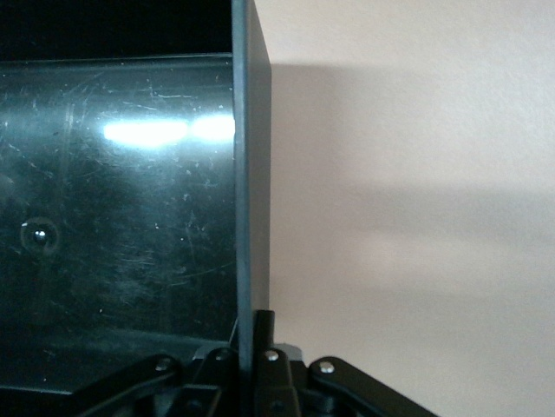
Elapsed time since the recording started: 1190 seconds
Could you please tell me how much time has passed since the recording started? 1190 seconds
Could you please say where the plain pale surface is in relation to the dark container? The pale surface is to the right of the dark container.
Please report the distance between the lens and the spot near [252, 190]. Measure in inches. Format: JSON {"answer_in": 4.2}
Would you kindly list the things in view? Dark bin, pale surface, black gripper
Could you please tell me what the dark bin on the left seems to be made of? Shiny, scratched plastic
